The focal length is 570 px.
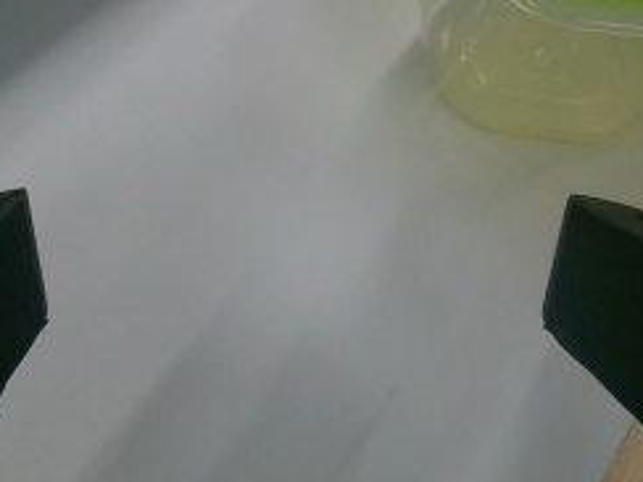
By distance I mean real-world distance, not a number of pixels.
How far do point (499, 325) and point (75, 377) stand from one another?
0.104 meters

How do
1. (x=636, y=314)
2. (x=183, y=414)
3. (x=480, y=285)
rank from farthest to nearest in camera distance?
(x=480, y=285)
(x=183, y=414)
(x=636, y=314)

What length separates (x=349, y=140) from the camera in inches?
6.74

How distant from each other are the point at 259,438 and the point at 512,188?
9.7 cm

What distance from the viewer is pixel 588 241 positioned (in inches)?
3.48

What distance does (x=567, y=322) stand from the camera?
0.308 feet

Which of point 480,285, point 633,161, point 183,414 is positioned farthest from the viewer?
point 633,161

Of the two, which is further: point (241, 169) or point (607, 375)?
point (241, 169)

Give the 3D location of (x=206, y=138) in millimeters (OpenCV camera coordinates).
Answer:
(-35, -31, 169)

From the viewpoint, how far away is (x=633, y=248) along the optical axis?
0.081 metres

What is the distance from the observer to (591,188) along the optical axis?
16.8 centimetres

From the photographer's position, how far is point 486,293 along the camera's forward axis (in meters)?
0.149

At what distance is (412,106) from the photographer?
17.9cm

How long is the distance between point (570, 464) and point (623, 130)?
10.0 cm

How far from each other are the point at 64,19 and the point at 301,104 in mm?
93

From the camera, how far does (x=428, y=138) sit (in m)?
0.173

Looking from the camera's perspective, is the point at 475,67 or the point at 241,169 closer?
the point at 241,169

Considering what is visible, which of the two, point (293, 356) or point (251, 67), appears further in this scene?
point (251, 67)

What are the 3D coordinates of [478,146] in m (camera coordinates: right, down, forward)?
(0.045, -0.028, 0.173)

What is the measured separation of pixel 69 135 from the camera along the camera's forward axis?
167mm

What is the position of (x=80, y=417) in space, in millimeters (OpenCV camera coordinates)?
(-56, 41, 128)

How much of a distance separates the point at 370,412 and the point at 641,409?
63 mm

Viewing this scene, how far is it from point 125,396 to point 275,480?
0.040 metres
